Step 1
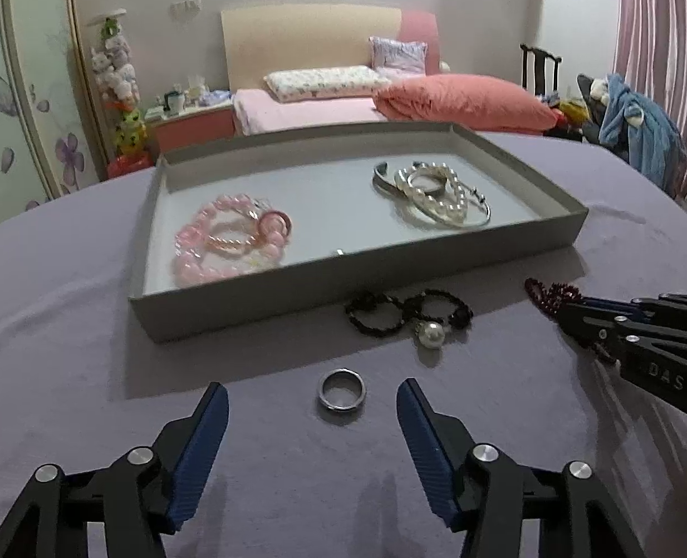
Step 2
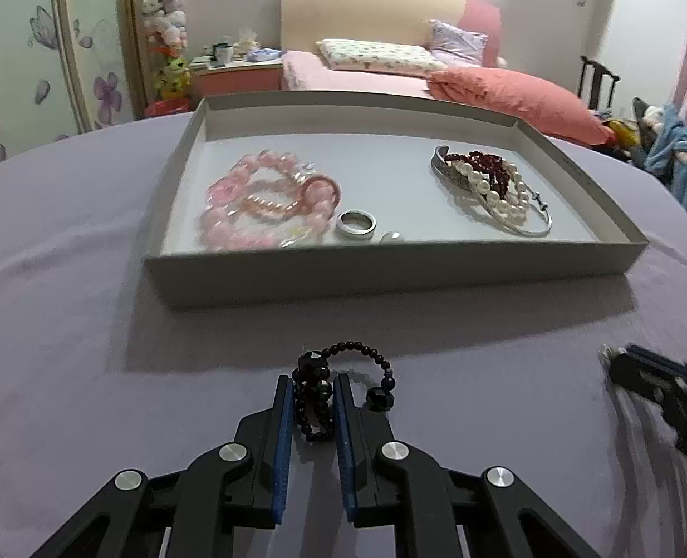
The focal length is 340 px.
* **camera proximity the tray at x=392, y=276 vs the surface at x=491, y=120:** The tray at x=392, y=276.
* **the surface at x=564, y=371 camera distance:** 14.5 cm.
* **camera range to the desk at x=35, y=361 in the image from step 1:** 14.3 cm.
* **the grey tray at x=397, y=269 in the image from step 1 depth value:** 18.6 cm.
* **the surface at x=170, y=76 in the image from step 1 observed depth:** 161.8 cm.
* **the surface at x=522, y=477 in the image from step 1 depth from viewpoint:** 6.2 cm.
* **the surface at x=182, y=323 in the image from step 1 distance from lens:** 15.8 cm.
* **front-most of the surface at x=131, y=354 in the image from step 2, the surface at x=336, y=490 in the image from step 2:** The surface at x=336, y=490 in the image from step 2.
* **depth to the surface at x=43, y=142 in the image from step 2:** 76.3 cm.
